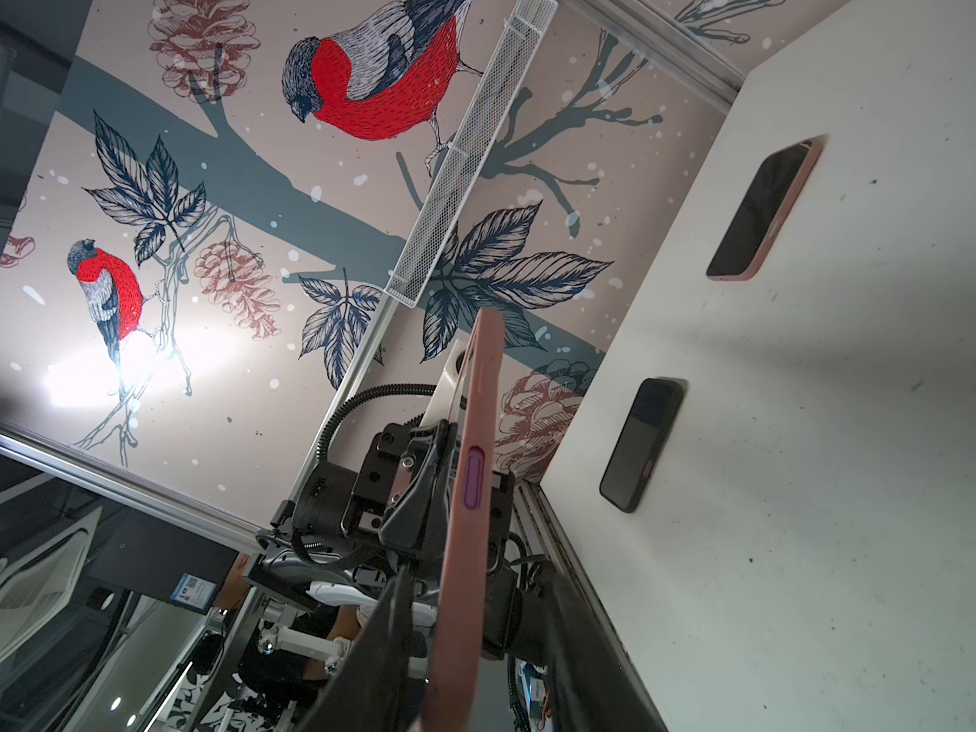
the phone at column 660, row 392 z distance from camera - 48 centimetres.
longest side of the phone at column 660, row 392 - 15 centimetres.
